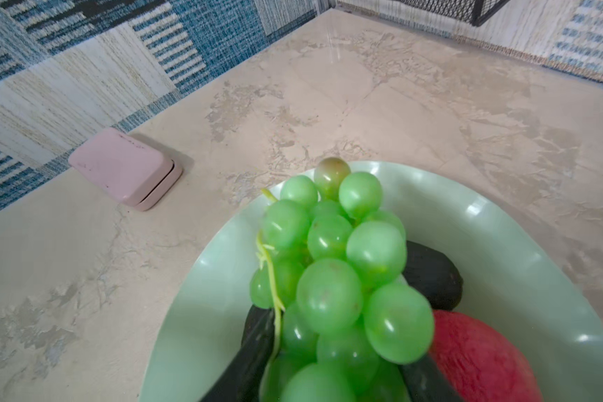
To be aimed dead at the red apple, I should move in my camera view down.
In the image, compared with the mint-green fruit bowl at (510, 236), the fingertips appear lower.
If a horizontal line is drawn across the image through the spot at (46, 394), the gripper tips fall above it.
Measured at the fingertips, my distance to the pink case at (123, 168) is 323 millimeters.
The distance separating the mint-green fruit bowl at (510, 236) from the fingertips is 111 millimeters.
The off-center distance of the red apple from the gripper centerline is 63 millimeters right.
